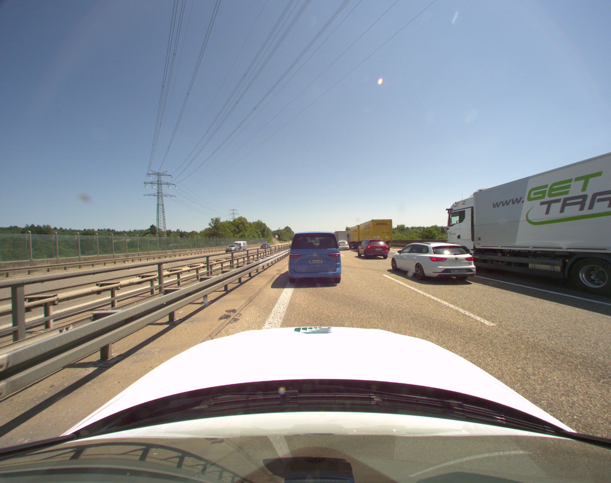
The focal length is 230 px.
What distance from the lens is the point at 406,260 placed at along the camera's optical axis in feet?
32.3

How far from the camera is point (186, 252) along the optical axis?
41673 millimetres

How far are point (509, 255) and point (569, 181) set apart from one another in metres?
3.49

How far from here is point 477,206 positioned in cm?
1019

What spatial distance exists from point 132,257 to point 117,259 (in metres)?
3.98

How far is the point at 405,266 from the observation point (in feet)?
32.9

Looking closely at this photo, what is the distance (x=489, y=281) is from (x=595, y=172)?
3.99 meters

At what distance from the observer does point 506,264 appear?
9216 mm

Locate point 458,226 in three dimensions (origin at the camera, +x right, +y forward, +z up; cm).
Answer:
(754, 1157, 69)

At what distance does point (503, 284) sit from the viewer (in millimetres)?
7579

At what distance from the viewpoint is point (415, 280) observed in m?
8.49

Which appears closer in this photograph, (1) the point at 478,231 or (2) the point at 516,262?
(2) the point at 516,262

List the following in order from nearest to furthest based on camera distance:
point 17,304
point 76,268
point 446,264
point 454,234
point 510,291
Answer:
1. point 17,304
2. point 510,291
3. point 446,264
4. point 454,234
5. point 76,268

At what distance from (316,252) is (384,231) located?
2284 centimetres

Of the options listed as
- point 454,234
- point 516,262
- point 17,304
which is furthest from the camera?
point 454,234

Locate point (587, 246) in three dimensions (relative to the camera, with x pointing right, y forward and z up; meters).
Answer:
(7.50, 6.18, -0.17)

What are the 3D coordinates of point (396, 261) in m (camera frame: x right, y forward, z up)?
(4.18, 11.00, -1.03)

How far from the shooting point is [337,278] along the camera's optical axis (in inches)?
316

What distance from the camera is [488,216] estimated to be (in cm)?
962

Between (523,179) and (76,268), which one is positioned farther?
(76,268)

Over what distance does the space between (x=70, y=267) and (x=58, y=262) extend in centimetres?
118

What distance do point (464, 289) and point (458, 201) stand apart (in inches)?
259

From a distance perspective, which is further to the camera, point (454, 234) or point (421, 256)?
point (454, 234)
